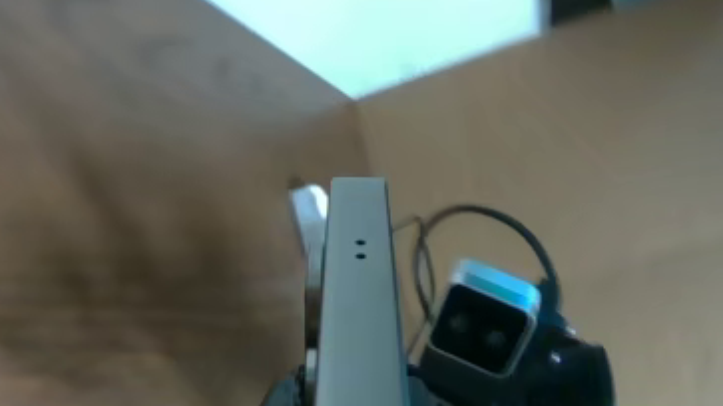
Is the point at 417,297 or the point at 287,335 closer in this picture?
the point at 287,335

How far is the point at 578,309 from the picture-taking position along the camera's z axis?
1085 mm

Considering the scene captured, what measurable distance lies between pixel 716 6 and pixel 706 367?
1.915 ft

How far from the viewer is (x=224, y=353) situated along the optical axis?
0.53 metres

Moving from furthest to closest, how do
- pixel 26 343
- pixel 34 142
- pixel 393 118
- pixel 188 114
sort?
pixel 393 118, pixel 188 114, pixel 34 142, pixel 26 343

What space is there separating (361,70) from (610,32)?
0.43 metres

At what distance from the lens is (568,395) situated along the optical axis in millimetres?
371

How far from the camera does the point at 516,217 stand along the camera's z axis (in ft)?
3.69

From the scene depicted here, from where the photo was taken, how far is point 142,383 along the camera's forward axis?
1.388 feet

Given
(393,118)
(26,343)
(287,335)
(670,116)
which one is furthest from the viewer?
(393,118)

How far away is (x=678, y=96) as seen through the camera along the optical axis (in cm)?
105.2

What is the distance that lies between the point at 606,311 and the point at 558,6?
1.757 ft

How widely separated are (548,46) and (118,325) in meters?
0.93

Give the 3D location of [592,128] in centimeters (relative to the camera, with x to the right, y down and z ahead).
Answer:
(39.4, -12.8, 109.3)

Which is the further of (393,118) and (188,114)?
(393,118)

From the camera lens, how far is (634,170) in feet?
3.51

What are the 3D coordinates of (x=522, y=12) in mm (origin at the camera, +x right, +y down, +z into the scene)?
(261, -308, 1035)

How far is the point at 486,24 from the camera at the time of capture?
1036mm

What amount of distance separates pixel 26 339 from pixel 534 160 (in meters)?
0.92

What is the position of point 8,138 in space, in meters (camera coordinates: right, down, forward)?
(-0.200, -0.037, 0.368)

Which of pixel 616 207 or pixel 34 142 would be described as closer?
pixel 34 142

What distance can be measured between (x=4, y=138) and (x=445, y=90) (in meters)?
0.90

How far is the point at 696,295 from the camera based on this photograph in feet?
3.39
